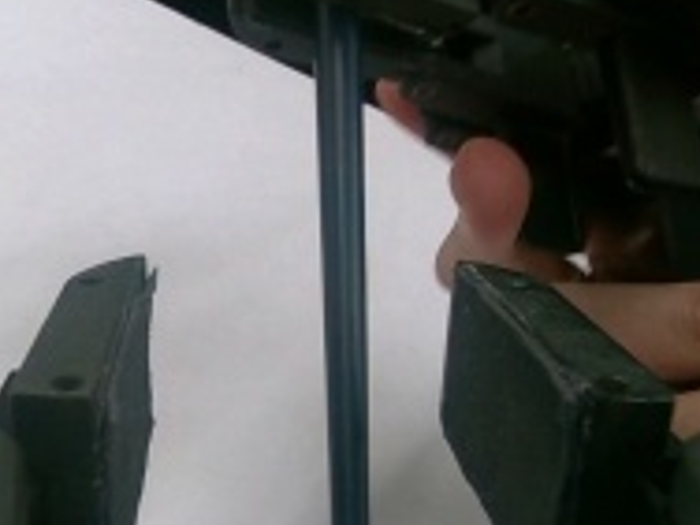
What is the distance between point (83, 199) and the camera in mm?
316

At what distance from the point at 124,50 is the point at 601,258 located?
0.338 m

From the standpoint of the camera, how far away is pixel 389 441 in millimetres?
265

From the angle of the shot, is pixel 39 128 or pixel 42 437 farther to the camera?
pixel 39 128

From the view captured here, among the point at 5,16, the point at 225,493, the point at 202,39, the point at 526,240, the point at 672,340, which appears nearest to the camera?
the point at 672,340

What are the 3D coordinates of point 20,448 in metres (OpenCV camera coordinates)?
(-0.031, 0.017, 0.070)

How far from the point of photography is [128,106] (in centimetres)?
39.9

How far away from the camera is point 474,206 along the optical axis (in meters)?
0.168

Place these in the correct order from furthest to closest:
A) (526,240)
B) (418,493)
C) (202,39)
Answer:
(202,39) > (418,493) > (526,240)

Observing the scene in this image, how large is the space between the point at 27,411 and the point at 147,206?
0.866 feet

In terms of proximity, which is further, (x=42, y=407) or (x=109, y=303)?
(x=109, y=303)

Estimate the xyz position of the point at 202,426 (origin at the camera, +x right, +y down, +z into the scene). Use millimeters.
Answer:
(-44, 49, 238)

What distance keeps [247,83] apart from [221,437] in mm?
284

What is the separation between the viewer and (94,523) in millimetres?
74

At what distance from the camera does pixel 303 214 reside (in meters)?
0.370

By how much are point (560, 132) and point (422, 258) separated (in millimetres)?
189

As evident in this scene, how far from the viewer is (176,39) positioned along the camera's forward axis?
1.625 feet

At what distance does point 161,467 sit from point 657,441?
0.545ft

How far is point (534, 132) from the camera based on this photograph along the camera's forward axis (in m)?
0.188

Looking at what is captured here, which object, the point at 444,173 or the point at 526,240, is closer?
the point at 526,240

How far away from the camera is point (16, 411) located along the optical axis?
0.072m

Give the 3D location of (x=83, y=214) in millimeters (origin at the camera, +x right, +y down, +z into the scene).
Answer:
(-105, -19, 307)

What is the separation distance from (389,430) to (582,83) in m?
0.133
